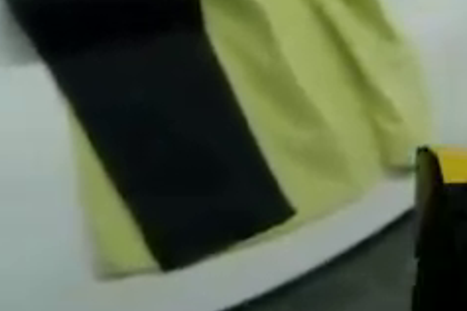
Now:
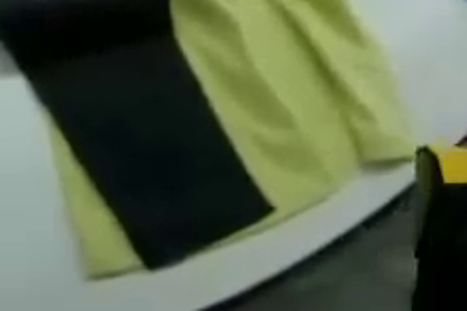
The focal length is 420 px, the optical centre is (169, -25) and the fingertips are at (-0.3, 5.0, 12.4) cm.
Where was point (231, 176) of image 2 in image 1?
[254, 176]
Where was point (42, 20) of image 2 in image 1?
[67, 8]
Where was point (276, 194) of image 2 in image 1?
[299, 197]
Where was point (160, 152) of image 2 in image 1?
[183, 149]
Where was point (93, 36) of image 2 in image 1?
[119, 26]
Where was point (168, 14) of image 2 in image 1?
[198, 5]
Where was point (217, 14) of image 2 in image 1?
[248, 6]
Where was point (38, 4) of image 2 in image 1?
out of view
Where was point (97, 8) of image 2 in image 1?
out of view
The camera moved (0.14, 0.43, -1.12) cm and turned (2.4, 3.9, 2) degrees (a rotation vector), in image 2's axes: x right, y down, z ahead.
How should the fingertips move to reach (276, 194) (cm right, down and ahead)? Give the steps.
In image 1: (299, 197)
Lens distortion: too large to triangulate
Depth by eye ≈ 23.3 cm
Right of the camera ≈ 6.8 cm
Down from the camera ≈ 13.9 cm
Offset = (right, down, depth) - fingertips = (6.8, 13.9, 23.3) - (-0.3, 5.0, 12.4) = (7.1, 8.9, 10.9) cm
If I closed now, would that point be between the fingertips? no
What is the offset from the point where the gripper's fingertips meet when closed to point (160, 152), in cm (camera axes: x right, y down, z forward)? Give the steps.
In image 1: (183, 149)
Lens distortion: large, but it mostly cancels out here
With the camera's turn undone = (183, 149) rotated by (-2.4, -3.9, -2) degrees = (161, 170)
Parallax in y = 170 - 152 = 18 px
Pixels from centre = 170 - (-25) = 195 px
Depth = (focal length * move down - pixels from centre * move ahead) / parallax = (420 * 0.43 - 195 * (-1.12)) / 18 = (180.6 - (-218.4)) / 18 = 399 / 18 = 22.2 cm
Right of the camera ≈ -0.5 cm
Down from the camera ≈ 10.0 cm
Offset = (right, down, depth) - fingertips = (-0.5, 10.0, 22.2) - (-0.3, 5.0, 12.4) = (-0.2, 5.0, 9.8) cm
If I closed now, would that point be between the fingertips? no
